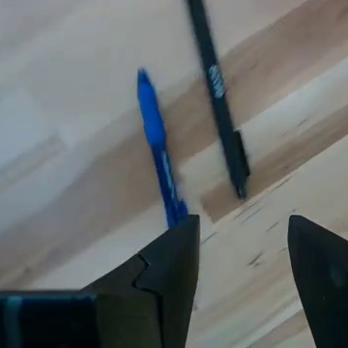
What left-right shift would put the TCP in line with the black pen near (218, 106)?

left 1.2 cm

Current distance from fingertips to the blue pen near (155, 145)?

~9.9 cm

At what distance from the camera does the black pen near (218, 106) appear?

~19.1 cm

